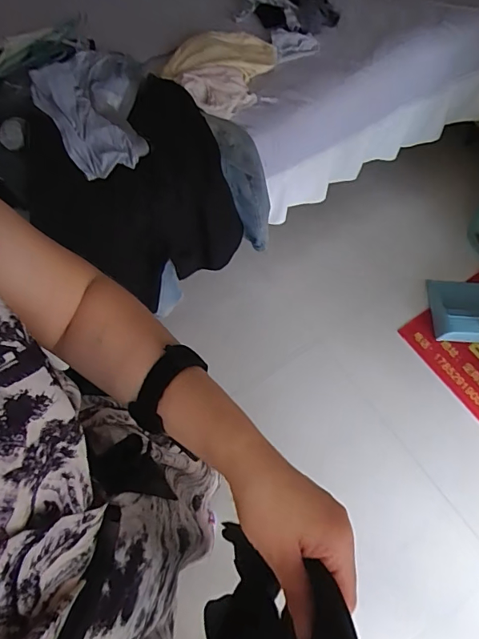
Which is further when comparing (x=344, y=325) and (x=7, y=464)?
(x=344, y=325)

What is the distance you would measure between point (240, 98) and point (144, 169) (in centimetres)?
28.9

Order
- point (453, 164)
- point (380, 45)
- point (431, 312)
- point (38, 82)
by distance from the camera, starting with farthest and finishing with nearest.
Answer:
point (453, 164) → point (431, 312) → point (380, 45) → point (38, 82)

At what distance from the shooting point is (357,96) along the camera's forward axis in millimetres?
1196

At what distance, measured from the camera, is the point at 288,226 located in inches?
66.43

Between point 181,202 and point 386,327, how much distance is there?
33.53 inches

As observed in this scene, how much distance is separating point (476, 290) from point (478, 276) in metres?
0.14

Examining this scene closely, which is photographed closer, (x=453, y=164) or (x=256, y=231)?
(x=256, y=231)

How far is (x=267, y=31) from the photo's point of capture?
114.2 centimetres

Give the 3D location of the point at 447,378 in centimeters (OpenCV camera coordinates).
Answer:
(67.5, 19.1, 144.7)

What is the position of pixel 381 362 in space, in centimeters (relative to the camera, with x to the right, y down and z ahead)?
(48.0, 14.5, 150.7)

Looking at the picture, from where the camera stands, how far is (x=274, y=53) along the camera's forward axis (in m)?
1.08

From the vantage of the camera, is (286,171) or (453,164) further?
(453,164)

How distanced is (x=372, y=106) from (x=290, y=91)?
1.066ft

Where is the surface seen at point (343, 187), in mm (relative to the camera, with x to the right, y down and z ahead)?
(378, -480, 1626)

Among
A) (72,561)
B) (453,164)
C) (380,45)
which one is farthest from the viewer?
(453,164)

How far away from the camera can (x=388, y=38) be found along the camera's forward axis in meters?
1.21

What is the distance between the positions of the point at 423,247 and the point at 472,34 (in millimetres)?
655

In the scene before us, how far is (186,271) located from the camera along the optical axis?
127.3cm

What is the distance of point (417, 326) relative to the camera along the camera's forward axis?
1504 millimetres

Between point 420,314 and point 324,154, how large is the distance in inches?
24.90

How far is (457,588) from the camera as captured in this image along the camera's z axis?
1.25 meters

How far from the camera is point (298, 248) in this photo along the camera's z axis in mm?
1664
